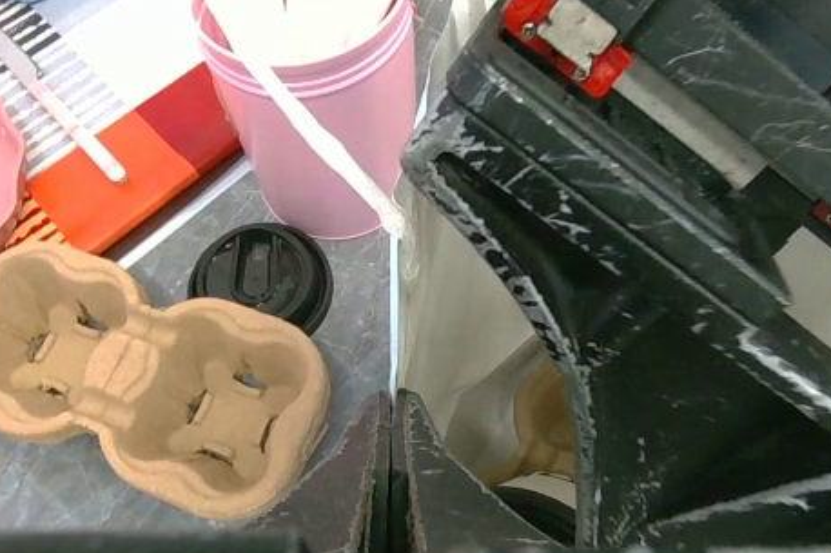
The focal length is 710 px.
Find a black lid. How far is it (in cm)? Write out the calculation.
Pixel: (267, 269)
Edges: (205, 250), (331, 290)
Size in pixels = √((331 - 205)² + (290 - 250)²) = 132 px
True size ≈ 8.1 cm
Distance from the camera = focal length · true size / size in pixels = 710 · 8.1 / 132 = 43.6 cm
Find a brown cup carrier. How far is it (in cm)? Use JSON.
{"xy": [202, 396], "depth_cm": 40.1}
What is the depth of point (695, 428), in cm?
11.5
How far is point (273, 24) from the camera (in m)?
0.371
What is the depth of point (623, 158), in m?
0.087
